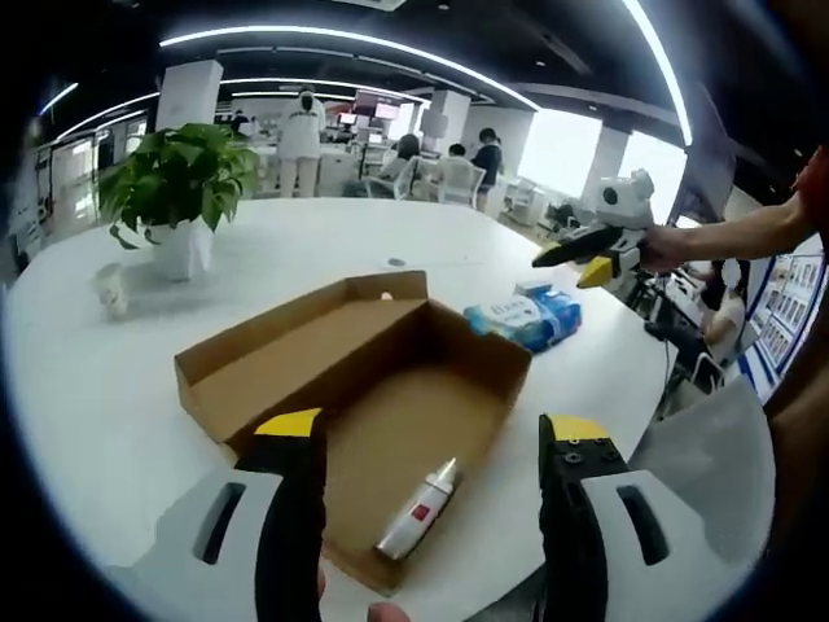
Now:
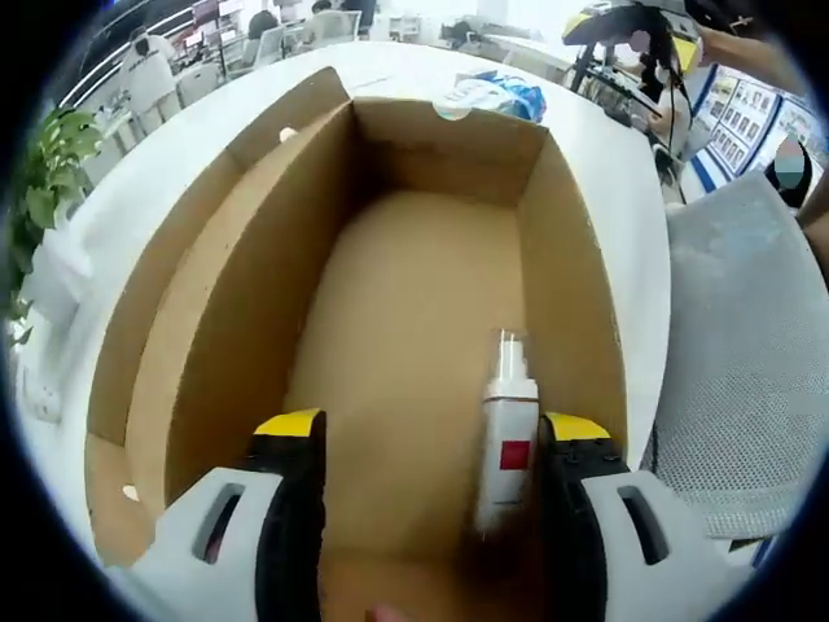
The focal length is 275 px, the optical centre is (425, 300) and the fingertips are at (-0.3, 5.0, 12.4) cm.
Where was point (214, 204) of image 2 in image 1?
[325, 308]
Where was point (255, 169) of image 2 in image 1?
[359, 304]
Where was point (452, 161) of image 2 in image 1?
[472, 359]
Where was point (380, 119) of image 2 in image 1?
[440, 318]
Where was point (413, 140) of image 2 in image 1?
[454, 338]
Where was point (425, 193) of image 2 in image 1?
[451, 372]
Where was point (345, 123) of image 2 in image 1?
[419, 313]
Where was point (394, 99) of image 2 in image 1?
[452, 308]
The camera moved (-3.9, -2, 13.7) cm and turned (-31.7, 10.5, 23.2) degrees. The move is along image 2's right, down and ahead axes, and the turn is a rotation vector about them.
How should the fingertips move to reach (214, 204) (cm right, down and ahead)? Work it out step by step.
Match in image 1: (325, 308)
Lens distortion: too large to triangulate
Estimated depth ≈ 18.9 cm
Right of the camera ≈ -19.9 cm
Down from the camera ≈ -9.1 cm
Offset = (right, down, depth) − fingertips = (-19.9, -9.1, 18.9) − (-0.3, 5.0, 12.4) = (-19.6, -14.1, 6.5) cm
Between the fingers? no
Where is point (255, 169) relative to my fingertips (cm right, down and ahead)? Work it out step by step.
Match in image 1: (359, 304)
Lens distortion: too large to triangulate
Estimated depth ≈ 18.7 cm
Right of the camera ≈ -15.0 cm
Down from the camera ≈ -11.5 cm
Offset = (right, down, depth) − fingertips = (-15.0, -11.5, 18.7) − (-0.3, 5.0, 12.4) = (-14.7, -16.5, 6.3) cm
Between the fingers? no
